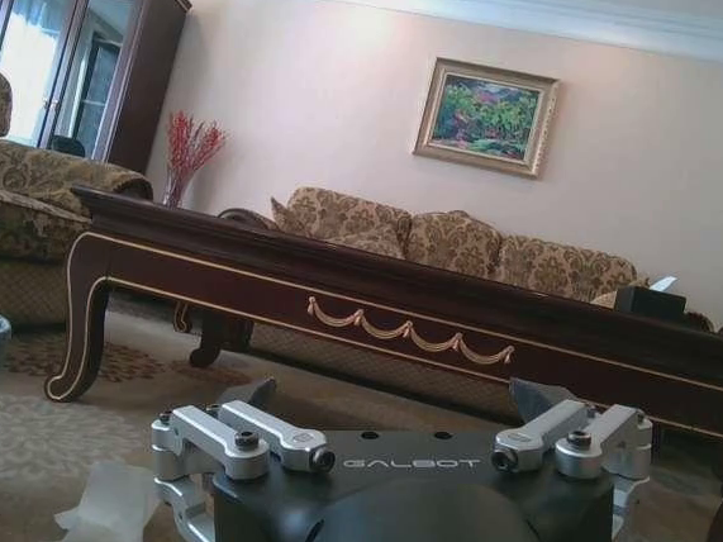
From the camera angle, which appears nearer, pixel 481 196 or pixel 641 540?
pixel 641 540

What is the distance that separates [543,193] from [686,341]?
2.212 metres

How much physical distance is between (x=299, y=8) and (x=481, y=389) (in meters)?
2.759

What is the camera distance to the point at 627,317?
37.75 inches

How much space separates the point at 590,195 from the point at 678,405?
2.268 m

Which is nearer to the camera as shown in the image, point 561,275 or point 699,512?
point 699,512

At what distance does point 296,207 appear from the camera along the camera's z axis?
2912 mm

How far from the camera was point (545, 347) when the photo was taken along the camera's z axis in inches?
39.83

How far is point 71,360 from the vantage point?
116.3cm

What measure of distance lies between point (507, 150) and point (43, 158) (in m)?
2.445

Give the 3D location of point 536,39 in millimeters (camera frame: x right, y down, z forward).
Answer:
(1107, -1464, 3097)

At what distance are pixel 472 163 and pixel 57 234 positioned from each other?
2320 millimetres

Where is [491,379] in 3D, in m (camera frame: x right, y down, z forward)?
(0.274, 0.228, 1.031)

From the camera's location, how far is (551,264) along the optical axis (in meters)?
2.679

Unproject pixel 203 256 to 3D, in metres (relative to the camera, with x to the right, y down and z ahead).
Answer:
(-0.360, -0.033, 1.132)

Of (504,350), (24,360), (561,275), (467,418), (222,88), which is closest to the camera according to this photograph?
(504,350)

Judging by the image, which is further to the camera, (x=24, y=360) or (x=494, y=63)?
(x=494, y=63)

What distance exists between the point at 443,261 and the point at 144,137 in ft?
7.073

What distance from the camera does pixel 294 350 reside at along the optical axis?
2252 mm

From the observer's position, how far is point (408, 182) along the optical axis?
123.94 inches

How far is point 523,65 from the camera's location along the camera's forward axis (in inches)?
121.91

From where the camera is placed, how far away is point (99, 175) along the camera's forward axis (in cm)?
187.0

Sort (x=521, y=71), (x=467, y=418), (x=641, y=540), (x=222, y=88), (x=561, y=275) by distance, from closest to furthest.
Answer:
1. (x=641, y=540)
2. (x=467, y=418)
3. (x=561, y=275)
4. (x=521, y=71)
5. (x=222, y=88)
